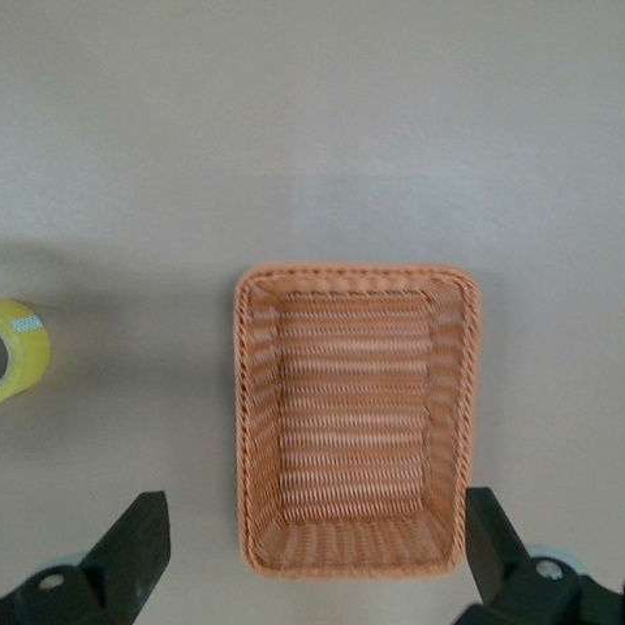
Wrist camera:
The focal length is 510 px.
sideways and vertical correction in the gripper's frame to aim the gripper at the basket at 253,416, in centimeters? You'd move 8.8 cm left and 8.8 cm down.
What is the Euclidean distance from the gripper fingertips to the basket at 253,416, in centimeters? Close to 37.8 cm.
